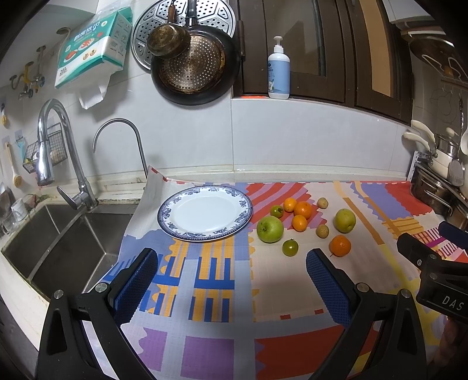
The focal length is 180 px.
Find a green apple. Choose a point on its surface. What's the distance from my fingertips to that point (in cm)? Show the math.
Where the fingertips would meet: at (231, 245), depth ~ 13.1 cm
Green apple: at (270, 230), depth ~ 31.0 cm
Ahead = object depth - fingertip depth = 31.0 - 13.1 = 17.9 cm
Right of the fingertips ~ 6.9 cm
Down from the fingertips ~ 2.1 cm
Distance = sqrt(ahead**2 + right**2 + down**2) = sqrt(17.9**2 + 6.9**2 + 2.1**2) = 19.3 cm
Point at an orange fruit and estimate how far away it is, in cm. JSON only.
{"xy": [340, 245], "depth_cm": 26.9}
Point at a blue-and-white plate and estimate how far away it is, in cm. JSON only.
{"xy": [207, 212], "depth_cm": 42.0}
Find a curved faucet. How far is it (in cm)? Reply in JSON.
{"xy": [117, 119], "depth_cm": 31.9}
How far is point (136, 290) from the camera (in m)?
0.073
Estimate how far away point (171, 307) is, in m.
0.217
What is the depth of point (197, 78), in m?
0.351
